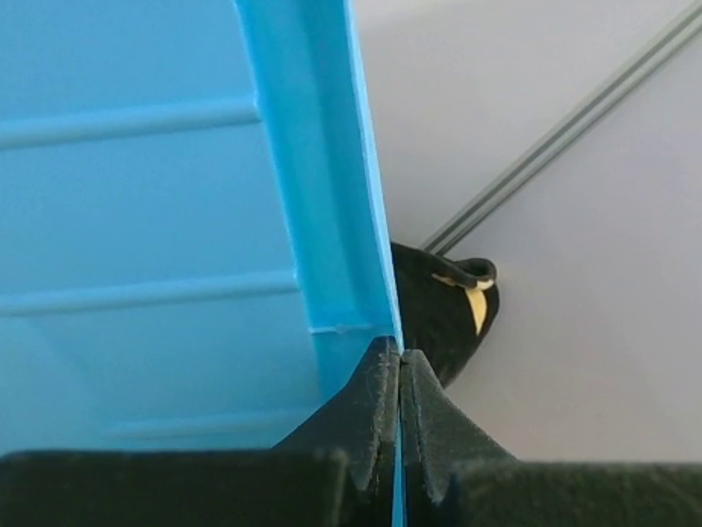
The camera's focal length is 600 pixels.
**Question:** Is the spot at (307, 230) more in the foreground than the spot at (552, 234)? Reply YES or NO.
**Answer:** YES

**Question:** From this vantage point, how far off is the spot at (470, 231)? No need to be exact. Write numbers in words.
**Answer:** ninety-three centimetres

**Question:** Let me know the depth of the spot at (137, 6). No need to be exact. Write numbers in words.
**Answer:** fourteen centimetres

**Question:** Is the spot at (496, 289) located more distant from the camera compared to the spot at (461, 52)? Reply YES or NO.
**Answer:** YES

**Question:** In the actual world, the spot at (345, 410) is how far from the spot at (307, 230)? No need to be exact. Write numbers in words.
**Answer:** six centimetres

